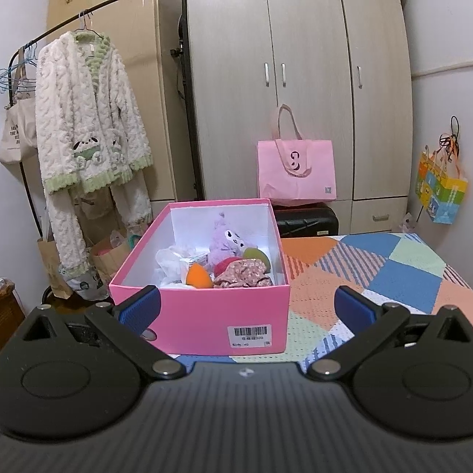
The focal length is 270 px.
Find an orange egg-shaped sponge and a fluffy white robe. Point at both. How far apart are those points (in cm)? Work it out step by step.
Orange egg-shaped sponge: at (198, 277), depth ≈ 37.7 cm
Fluffy white robe: at (89, 131), depth ≈ 80.7 cm
Offset in the image plane ≈ 63.1 cm
Depth offset = 80.7 − 37.7 = 43.0 cm
Total distance = √(offset in the image plane² + depth offset²) = √(63.1² + 43.0²) = 76.4 cm
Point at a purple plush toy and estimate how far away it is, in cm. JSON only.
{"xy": [225, 240], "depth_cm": 49.4}
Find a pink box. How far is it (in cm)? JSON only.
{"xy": [205, 317], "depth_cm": 27.9}
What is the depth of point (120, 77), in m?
0.943
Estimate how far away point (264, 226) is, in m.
0.535
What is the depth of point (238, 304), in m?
0.271
